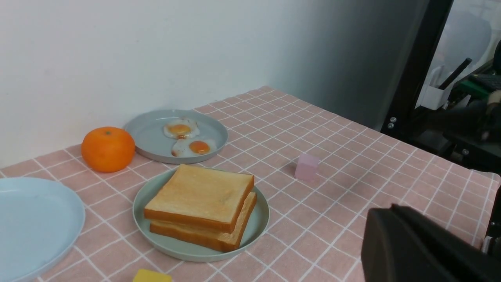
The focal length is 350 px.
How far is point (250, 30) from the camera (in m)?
0.840
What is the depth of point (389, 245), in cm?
9.2
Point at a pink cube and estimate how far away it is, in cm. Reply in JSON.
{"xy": [308, 161], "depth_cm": 65.0}
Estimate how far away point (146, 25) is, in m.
0.626
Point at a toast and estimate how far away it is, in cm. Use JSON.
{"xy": [199, 200], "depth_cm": 49.8}
